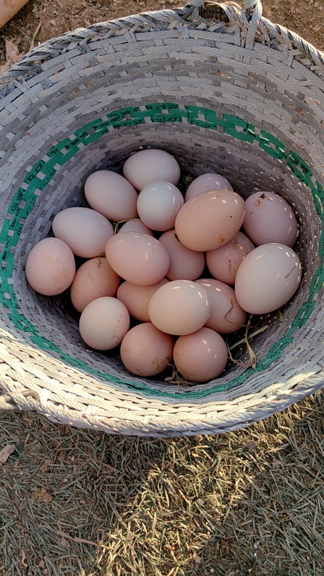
Is the pile of eggs in excess of 49 inches from the lens? -> No.
Which is farther away in this picture, the point at (50, 396) or the point at (123, 82)? -> That's the point at (123, 82).
Depth of the egg near (267, 278) from the viewer (inches)? -> I'd estimate 18.5 inches.
How far does the point at (283, 164) lie from the point of view of this shot (inches)? -> About 20.1 inches from the camera.
In this picture, how far from the camera is the point at (195, 362) (inches)? -> Roughly 18.9 inches from the viewpoint.
Could you tell me how far apart the pile of eggs near (169, 264) and the egg near (267, 278) really are (inches)? -> Somewhere around 3.3 inches.
